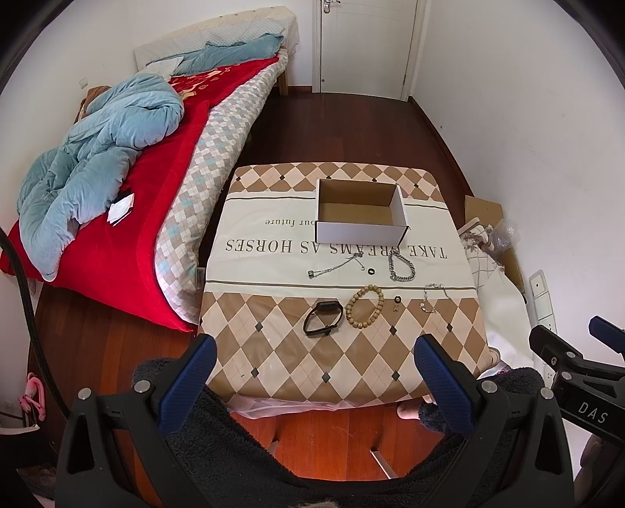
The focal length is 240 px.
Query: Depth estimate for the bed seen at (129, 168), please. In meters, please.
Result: 0.579 m
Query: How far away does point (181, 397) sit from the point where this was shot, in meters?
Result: 0.071 m
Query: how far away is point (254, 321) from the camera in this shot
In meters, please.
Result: 0.416 m
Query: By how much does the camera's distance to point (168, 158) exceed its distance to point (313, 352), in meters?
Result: 0.197 m
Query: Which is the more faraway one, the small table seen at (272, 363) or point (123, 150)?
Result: point (123, 150)
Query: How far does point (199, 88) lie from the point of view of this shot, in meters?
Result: 0.988 m
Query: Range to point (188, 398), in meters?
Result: 0.076 m
